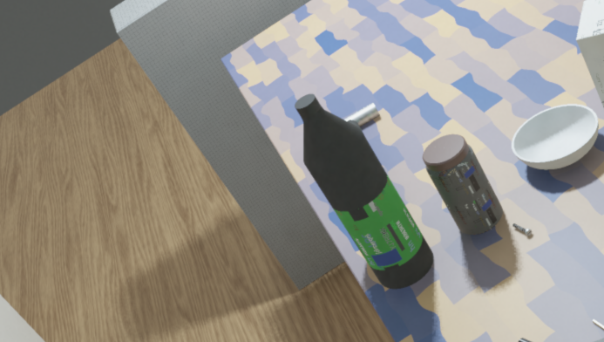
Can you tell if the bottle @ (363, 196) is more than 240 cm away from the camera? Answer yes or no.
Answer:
no
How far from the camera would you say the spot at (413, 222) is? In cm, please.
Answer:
128 cm
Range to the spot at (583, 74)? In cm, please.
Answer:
147 cm
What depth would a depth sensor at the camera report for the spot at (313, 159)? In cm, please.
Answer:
119 cm
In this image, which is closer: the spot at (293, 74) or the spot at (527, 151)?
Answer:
the spot at (527, 151)
